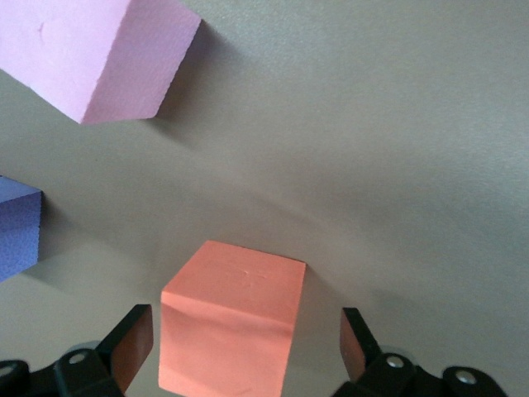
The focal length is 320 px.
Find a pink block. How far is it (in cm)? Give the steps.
Pixel: (230, 305)
Endpoints: (161, 311), (292, 337)
Apparent size = sqrt((292 - 161)^2 + (337 - 311)^2) = 134 px
Actual size: about 5.9 cm
Depth = focal length * actual size / apparent size = 320 * 5.9 / 134 = 14.1 cm
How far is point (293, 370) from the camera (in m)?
0.216
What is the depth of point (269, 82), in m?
0.164
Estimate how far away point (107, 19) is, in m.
0.111
